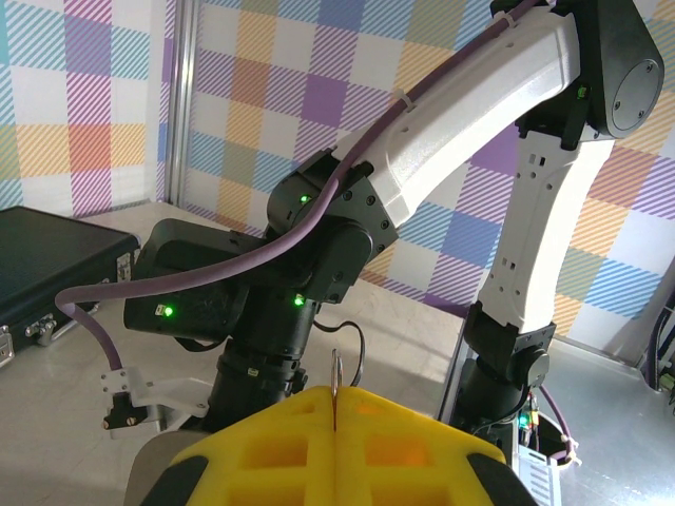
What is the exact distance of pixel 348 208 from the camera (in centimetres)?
25.2

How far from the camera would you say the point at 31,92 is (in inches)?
25.94

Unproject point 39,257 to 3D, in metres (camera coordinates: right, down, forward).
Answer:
(-0.347, 0.004, 0.487)

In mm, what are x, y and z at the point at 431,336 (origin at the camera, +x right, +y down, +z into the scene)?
(160, 131, 658)

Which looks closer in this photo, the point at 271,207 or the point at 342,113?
the point at 271,207

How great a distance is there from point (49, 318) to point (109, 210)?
484 millimetres

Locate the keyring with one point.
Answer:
(335, 383)

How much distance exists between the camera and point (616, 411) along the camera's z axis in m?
0.573

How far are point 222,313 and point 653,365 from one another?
0.739 m

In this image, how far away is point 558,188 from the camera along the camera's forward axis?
346 millimetres

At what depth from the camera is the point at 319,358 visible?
0.545 metres

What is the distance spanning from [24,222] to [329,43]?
593 mm

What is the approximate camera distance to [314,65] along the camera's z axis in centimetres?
80.8

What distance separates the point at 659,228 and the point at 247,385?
0.701 meters

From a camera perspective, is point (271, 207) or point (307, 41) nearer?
point (271, 207)

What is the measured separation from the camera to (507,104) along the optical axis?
27.5 cm

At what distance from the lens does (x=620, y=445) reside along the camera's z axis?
51.0cm

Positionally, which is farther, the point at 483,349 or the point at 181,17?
the point at 181,17
